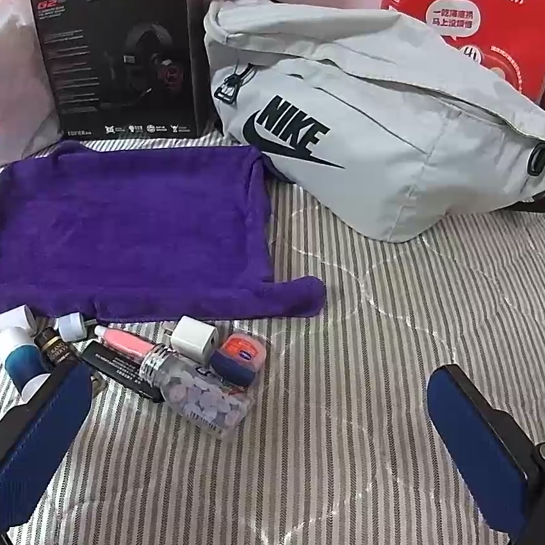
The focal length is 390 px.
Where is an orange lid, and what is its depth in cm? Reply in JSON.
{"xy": [241, 352], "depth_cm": 28.5}
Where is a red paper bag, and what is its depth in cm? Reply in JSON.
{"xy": [477, 15], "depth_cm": 34.4}
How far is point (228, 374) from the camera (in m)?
0.28
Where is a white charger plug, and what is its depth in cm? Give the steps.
Location: (195, 339)
Edge pixels: (174, 328), (213, 348)
Span in the image = sqrt((213 - 174)**2 + (348 - 328)**2) = 44 px
True span ~ 3.3 cm
Depth = focal length * true span / span in the image = 390 * 3.3 / 44 = 29.2 cm
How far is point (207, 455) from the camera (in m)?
0.25
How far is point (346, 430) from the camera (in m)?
0.26
